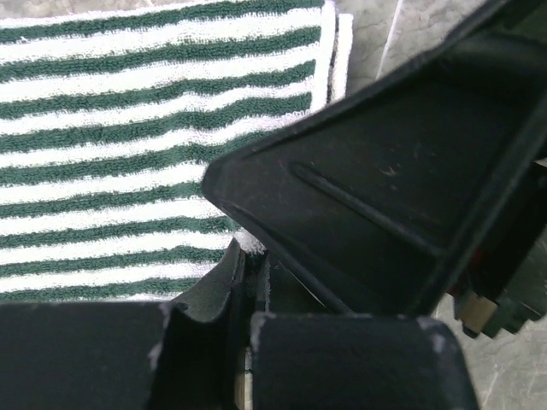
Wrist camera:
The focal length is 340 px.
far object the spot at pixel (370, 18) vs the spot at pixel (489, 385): the spot at pixel (489, 385)
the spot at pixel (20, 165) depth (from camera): 175 mm
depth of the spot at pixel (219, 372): 60 mm
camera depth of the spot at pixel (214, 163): 108 mm
